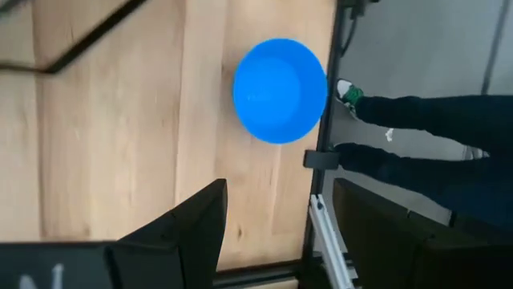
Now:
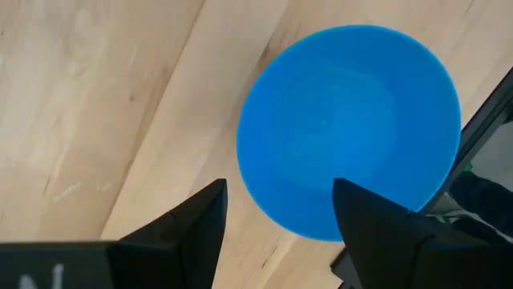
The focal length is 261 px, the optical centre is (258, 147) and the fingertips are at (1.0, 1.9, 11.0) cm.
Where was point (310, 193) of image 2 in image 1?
[279, 126]
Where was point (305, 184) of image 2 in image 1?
[273, 124]
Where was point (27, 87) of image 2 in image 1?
[100, 142]
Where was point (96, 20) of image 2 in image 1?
[129, 87]
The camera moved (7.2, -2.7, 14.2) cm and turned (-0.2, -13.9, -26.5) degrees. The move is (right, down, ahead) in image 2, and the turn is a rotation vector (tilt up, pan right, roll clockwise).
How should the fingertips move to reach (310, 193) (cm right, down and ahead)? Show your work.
In image 1: (279, 126)
Lens distortion: small
Corrected for the turn = (279, 126) rotated by (0.2, 13.9, 26.5) degrees = (351, 151)
Disparity in y = 151 - 193 = -42 px
Pixels from centre = 151 - 147 = 4 px
Depth = (focal length * move down - pixels from centre * move ahead) / disparity = (261 * (-2.7) - 4 * 14.2) / (-42) = (-704.7 - 56.8) / (-42) = -761.5 / (-42) = 18.1 cm
Right of the camera = (x - centre x) * depth / focal length = (310 - 258) * 18.1 / 261 = 3.6 cm
Down from the camera = (y - centre y) * depth / focal length = (193 - 147) * 18.1 / 261 = 3.2 cm
Offset = (right, down, depth) - fingertips = (3.6, 3.2, 18.1) - (1.0, 1.9, 11.0) = (2.6, 1.3, 7.1) cm
If I closed now, would that point be between the fingertips? no
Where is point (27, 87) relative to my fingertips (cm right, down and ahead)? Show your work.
In image 1: (100, 142)
Lens distortion: small
Corrected for the turn = (100, 142) rotated by (0.2, 13.9, 26.5) degrees = (191, 92)
Disparity in x = 191 - 27 = 164 px
Pixels from centre = 191 - 258 = -67 px
Depth = (focal length * move right - pixels from centre * move ahead) / disparity = (261 * 7.2 - (-67) * 14.2) / 164 = (1879.2 - (-951.4)) / 164 = 2830.6 / 164 = 17.3 cm
Right of the camera ~ -15.6 cm
Down from the camera ~ -4.0 cm
Offset = (right, down, depth) - fingertips = (-15.6, -4.0, 17.3) - (1.0, 1.9, 11.0) = (-16.6, -5.9, 6.3) cm
If I closed now, would that point be between the fingertips? no
